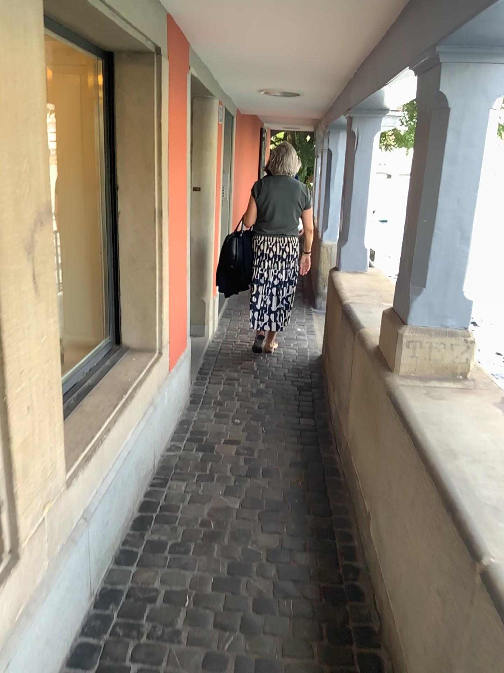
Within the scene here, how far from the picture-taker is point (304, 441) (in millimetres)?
3113

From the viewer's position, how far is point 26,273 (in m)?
1.28

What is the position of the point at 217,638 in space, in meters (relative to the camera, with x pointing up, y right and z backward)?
(-0.98, -0.11, -1.77)

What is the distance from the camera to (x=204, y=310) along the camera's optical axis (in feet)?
13.5

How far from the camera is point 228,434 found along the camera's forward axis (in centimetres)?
315

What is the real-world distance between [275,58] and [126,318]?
5.97 ft

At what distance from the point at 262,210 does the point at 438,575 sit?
3.27 meters

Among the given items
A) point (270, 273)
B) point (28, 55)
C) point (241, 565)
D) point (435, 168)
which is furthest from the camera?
point (270, 273)

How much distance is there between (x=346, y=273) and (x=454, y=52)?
2.15 meters

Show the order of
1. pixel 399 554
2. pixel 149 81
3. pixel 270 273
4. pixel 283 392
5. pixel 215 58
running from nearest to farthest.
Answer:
pixel 399 554 → pixel 149 81 → pixel 215 58 → pixel 283 392 → pixel 270 273

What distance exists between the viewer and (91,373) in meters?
2.40

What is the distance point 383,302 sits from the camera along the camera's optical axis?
314 centimetres

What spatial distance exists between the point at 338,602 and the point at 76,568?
0.90 m

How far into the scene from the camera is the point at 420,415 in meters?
1.76

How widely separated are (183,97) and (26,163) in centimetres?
189

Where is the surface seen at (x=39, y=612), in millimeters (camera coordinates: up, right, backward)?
(-745, -557, -1474)

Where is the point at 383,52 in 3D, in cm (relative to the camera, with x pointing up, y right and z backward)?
(126, 60, -256)

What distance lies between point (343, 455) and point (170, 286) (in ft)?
4.20

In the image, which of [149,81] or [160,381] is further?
[160,381]

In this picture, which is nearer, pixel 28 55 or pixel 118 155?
pixel 28 55

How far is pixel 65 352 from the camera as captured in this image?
7.95 feet

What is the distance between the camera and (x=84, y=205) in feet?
8.64

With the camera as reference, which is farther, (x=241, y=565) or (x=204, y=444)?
(x=204, y=444)
